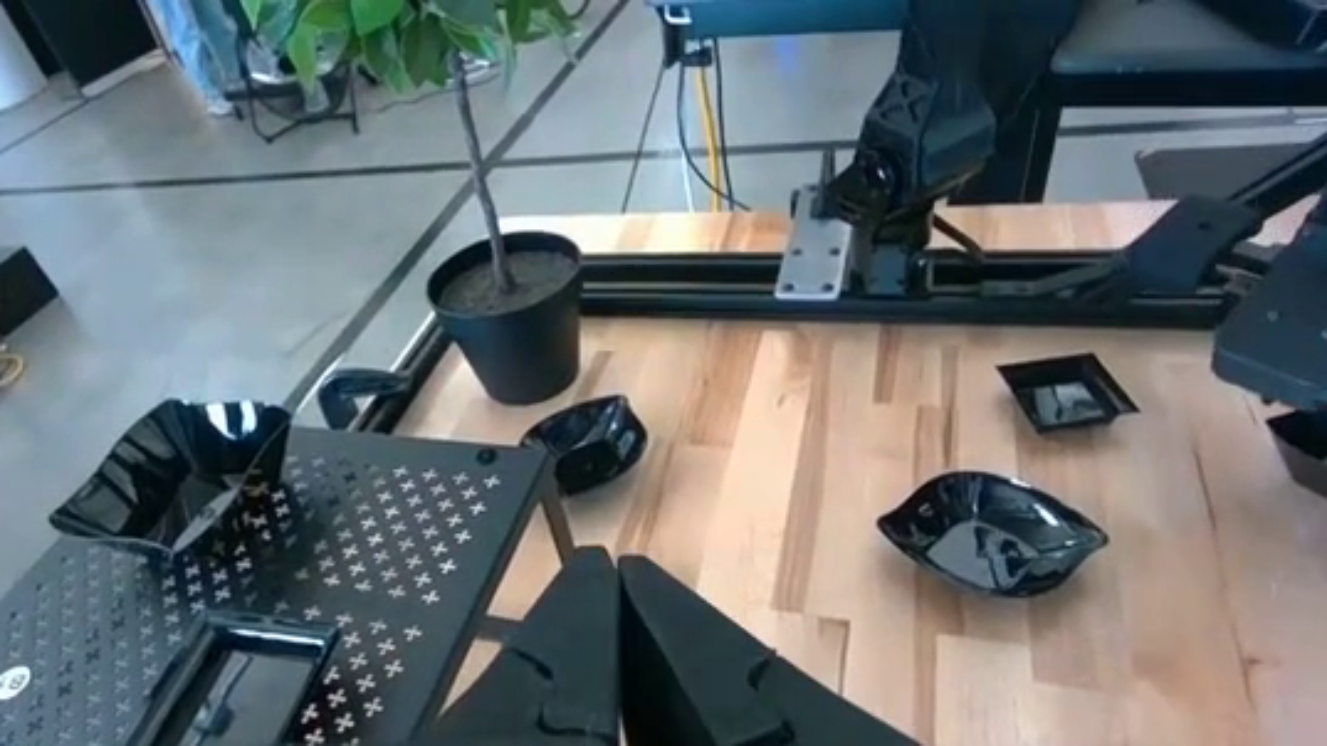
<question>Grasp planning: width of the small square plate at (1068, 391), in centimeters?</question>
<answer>6 cm</answer>
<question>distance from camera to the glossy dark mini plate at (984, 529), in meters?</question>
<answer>0.44 m</answer>
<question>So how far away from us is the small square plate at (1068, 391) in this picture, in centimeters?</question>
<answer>51 cm</answer>
